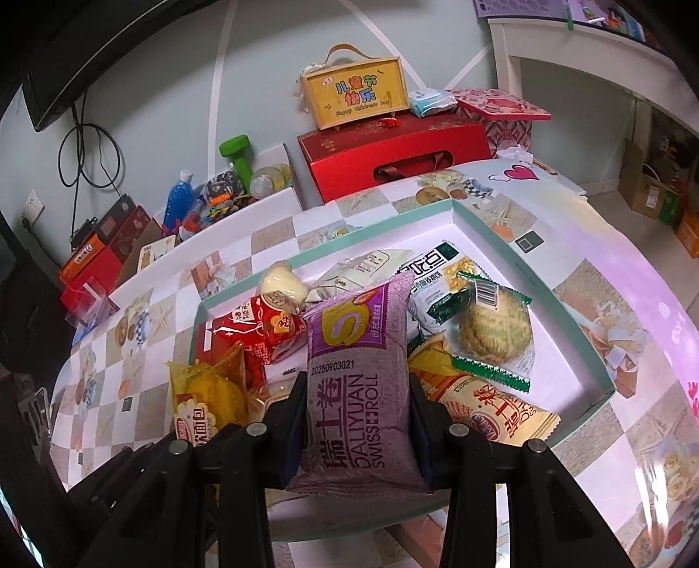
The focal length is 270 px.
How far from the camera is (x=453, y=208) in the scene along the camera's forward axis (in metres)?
0.250

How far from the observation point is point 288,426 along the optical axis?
0.262 feet

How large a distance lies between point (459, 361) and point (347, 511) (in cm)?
11.8

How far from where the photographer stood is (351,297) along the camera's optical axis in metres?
0.121

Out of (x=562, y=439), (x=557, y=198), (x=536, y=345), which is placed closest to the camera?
(x=562, y=439)

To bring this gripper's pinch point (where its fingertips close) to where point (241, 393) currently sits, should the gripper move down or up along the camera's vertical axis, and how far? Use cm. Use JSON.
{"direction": "down", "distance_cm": 2.0}

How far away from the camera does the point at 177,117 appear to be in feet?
1.311

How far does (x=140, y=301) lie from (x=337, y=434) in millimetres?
408

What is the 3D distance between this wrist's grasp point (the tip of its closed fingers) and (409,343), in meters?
0.057

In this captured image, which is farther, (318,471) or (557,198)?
(557,198)

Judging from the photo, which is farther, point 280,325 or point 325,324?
point 280,325

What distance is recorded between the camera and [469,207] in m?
0.272

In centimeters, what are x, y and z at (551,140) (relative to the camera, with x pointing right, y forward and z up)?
(74.6, 65.6, 63.5)

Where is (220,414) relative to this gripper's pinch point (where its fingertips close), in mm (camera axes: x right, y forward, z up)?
(-81, 8, -27)

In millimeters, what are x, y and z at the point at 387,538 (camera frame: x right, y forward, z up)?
(21, 121, -143)

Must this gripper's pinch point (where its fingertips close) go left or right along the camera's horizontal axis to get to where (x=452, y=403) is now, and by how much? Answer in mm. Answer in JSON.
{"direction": "right", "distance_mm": 47}

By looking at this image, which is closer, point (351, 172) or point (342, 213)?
point (342, 213)

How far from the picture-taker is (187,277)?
32.2cm

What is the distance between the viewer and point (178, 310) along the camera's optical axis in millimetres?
296

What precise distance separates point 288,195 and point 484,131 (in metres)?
0.378

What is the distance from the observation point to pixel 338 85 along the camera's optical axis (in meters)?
0.391

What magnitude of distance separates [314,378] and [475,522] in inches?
2.98

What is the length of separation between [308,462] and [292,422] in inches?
0.70

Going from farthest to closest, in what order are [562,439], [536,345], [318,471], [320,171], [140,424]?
[320,171] > [140,424] > [536,345] > [562,439] > [318,471]

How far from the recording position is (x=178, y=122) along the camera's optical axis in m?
0.409

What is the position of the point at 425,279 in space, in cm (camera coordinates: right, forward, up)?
(5.3, 19.4, 2.1)

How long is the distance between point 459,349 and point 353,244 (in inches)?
5.82
